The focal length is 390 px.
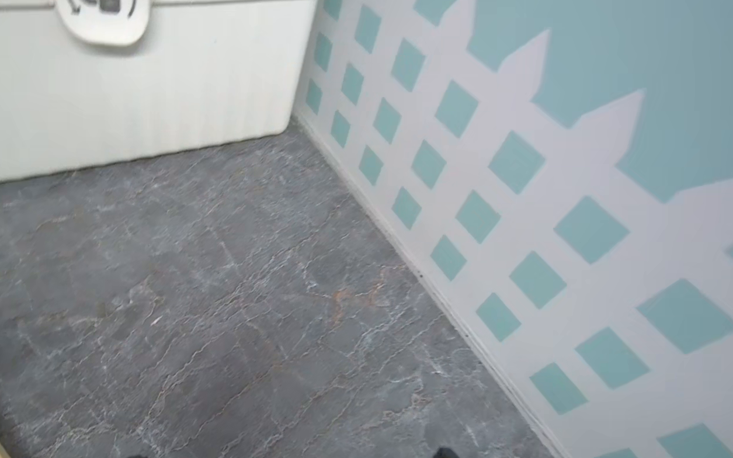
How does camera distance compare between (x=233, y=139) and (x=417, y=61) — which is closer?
(x=417, y=61)

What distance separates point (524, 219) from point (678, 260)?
8.1 centimetres

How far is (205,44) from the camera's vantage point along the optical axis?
0.279 meters

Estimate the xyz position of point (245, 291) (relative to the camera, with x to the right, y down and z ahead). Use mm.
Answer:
(-88, 42, 268)

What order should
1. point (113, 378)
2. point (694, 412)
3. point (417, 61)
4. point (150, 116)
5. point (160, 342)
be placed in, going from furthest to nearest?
1. point (417, 61)
2. point (150, 116)
3. point (694, 412)
4. point (160, 342)
5. point (113, 378)

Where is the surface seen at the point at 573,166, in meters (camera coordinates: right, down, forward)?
(0.115, -0.032, 0.262)

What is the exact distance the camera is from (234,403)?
0.708ft

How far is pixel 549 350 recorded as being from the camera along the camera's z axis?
30.2 cm

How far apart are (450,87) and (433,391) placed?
202 mm

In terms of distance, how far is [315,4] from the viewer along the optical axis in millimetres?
321

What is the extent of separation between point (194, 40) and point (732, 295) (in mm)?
333

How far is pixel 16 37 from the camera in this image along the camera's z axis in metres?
0.202

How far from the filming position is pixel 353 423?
235mm

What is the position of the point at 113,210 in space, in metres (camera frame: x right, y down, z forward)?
(-0.196, -0.015, 0.273)

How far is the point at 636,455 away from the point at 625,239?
0.423ft

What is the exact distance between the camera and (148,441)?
185 millimetres

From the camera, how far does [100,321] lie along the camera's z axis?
217 millimetres

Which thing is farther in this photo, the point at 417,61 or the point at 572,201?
the point at 417,61

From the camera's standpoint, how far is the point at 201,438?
0.197 metres

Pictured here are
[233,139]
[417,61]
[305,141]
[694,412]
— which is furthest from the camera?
[305,141]

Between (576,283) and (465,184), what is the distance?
3.78 inches

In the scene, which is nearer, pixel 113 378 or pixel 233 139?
pixel 113 378

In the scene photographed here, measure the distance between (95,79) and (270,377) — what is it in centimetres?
22.3
